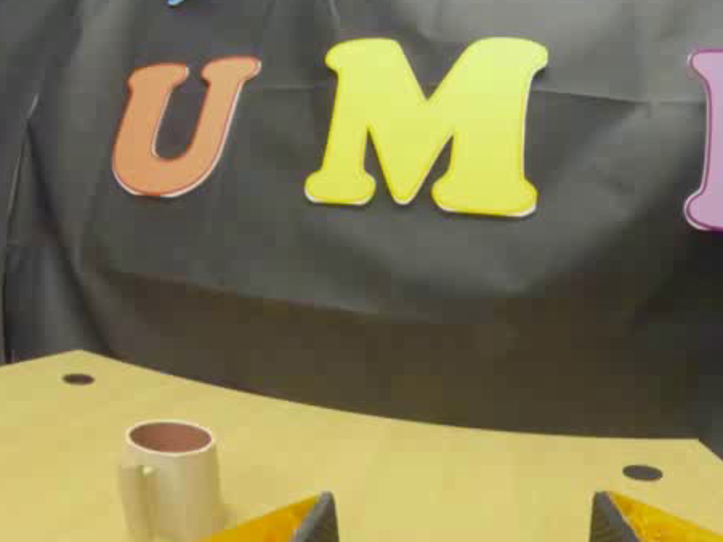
the spot at (634, 137) depth from viewpoint	24.7 in
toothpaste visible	no
cup (x, y)	(172, 480)
